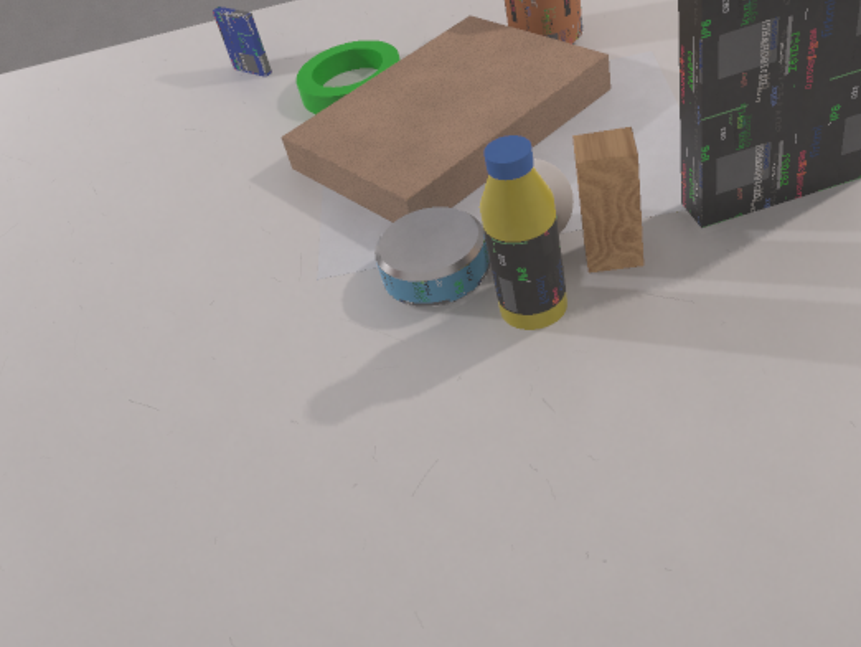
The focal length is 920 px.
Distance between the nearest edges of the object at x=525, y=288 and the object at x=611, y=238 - 0.026 m
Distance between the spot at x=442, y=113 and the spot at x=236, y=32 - 0.314 m
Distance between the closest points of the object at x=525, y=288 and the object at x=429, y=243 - 0.021 m
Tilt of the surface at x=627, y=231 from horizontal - 90°
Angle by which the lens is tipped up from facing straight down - 47°
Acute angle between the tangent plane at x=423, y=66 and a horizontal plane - 0°
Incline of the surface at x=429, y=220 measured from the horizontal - 0°
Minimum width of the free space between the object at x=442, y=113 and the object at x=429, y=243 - 0.011 m
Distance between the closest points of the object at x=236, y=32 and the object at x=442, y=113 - 0.179 m
